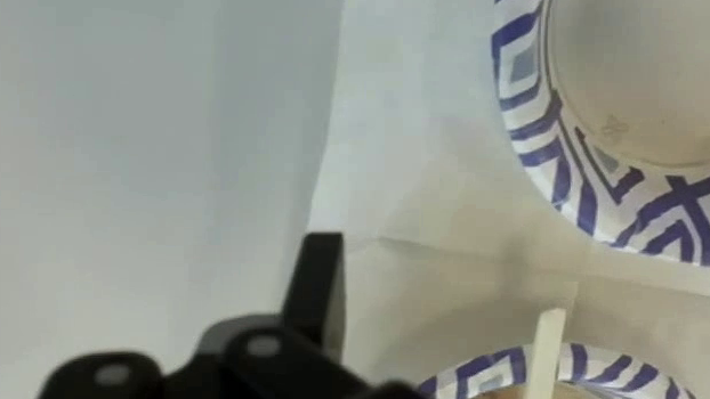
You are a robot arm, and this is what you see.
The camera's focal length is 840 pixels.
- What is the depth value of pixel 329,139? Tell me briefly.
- I'd say 28.7 cm.
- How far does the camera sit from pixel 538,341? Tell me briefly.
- It's roughly 26.7 cm from the lens.
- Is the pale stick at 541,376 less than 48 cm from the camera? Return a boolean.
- True
